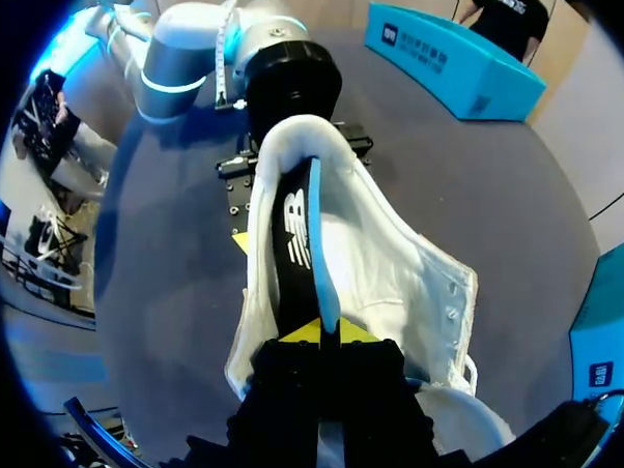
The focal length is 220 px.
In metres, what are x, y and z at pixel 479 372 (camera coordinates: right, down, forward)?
(0.164, 0.139, 0.136)

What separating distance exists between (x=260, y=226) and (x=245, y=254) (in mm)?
101

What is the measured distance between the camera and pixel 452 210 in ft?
0.68

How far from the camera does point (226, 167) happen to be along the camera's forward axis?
0.16 meters

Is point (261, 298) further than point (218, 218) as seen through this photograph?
No

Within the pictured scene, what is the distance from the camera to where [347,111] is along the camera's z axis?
10.82 inches

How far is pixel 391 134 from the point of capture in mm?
254

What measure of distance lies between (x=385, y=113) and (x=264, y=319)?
308mm

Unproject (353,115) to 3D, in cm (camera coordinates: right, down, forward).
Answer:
(5.6, -16.8, 27.1)

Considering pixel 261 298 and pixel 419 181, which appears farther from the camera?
pixel 419 181

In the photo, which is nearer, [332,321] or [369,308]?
[332,321]

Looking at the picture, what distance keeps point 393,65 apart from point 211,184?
1.458 ft

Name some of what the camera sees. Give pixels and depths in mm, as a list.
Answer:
- black insole (294, 244): 114 mm

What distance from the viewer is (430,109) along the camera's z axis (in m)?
0.28

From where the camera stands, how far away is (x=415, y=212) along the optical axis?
20.7 centimetres

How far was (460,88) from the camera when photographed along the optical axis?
23.3 cm

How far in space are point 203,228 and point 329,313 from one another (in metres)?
0.17

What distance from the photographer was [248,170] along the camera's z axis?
0.16 m
